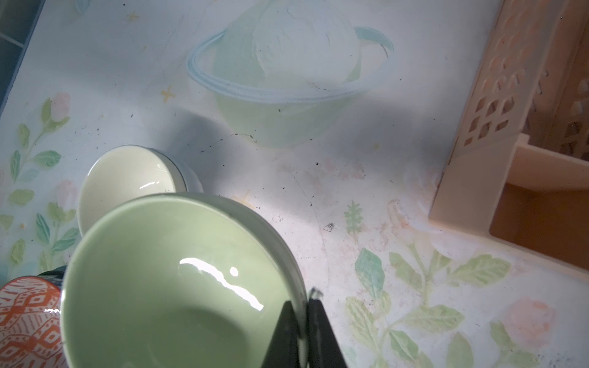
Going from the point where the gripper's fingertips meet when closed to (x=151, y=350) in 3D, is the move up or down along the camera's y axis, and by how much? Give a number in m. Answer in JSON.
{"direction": "down", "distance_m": 0.031}

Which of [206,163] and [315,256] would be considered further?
[206,163]

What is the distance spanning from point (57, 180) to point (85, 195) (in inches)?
7.18

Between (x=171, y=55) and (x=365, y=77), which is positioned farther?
(x=171, y=55)

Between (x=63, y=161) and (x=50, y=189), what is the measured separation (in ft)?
0.152

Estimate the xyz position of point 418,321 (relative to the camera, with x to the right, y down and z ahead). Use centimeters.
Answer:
(13.6, 13.6, 23.0)

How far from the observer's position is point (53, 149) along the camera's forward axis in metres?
0.329

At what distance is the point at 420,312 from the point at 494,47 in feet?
0.922

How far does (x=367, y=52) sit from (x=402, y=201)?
6.96 inches

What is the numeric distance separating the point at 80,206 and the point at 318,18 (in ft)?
1.139

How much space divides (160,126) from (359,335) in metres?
0.368

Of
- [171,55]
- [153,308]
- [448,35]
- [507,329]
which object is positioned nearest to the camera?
[153,308]

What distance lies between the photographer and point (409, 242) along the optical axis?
0.237m

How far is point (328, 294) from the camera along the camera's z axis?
24.7 cm

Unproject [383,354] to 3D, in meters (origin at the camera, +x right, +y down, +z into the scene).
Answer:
(0.099, 0.173, 0.234)

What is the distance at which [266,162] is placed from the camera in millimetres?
270

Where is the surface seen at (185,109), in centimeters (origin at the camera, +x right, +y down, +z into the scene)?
(-15.7, -10.7, 29.5)

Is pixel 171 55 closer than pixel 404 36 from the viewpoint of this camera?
No

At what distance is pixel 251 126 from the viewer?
0.277m

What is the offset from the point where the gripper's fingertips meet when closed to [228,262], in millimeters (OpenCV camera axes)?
(-40, -11, 27)

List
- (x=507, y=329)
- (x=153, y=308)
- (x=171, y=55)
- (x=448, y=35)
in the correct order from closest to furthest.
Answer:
(x=153, y=308) < (x=507, y=329) < (x=448, y=35) < (x=171, y=55)

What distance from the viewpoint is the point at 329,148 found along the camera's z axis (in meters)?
0.259

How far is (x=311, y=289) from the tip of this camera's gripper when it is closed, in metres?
0.169

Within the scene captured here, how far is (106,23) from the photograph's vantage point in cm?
32.6

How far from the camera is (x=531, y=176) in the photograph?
183 millimetres

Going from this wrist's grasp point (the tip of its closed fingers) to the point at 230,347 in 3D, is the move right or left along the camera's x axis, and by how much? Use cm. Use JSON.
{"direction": "left", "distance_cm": 3.9}

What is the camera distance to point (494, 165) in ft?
0.526
